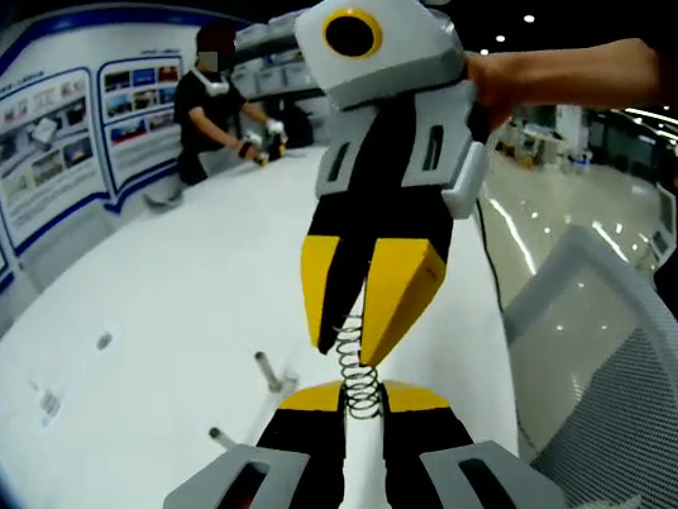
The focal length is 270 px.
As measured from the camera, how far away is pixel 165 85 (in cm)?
168.1

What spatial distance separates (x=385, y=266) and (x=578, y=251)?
0.288 m

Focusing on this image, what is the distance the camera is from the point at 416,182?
3.72 inches

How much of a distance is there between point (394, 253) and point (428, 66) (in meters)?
0.085

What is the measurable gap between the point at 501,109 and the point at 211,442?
385 mm

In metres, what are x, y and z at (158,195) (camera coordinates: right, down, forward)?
(-1.617, -0.523, 1.971)

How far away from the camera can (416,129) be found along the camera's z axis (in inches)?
4.12

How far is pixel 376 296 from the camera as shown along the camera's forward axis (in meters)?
0.087

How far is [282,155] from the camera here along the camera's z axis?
4.862ft

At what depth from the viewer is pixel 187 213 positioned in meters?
0.792

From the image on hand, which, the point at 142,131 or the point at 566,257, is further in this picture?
the point at 142,131

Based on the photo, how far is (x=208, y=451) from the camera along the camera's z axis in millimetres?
190

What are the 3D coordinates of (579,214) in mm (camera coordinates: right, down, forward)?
(3102, -534, 2410)

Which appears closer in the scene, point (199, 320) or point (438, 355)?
point (438, 355)

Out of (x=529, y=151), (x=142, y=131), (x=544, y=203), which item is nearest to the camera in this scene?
(x=142, y=131)

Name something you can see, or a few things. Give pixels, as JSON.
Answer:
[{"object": "small metal spring", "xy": [354, 370]}]

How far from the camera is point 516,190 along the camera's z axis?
3.162 meters

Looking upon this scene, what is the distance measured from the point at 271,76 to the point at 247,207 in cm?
203.4
